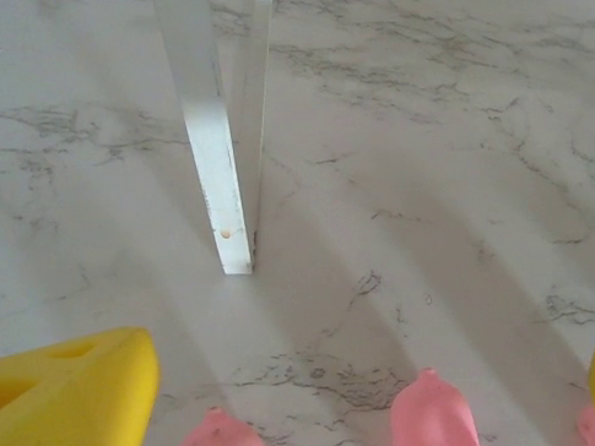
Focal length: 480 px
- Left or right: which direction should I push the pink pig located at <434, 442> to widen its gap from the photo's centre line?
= right
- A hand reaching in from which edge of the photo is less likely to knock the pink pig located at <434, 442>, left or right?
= left
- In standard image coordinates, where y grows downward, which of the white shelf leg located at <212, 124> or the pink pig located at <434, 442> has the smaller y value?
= the white shelf leg
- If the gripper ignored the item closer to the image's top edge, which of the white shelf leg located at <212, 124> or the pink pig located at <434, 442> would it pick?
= the pink pig
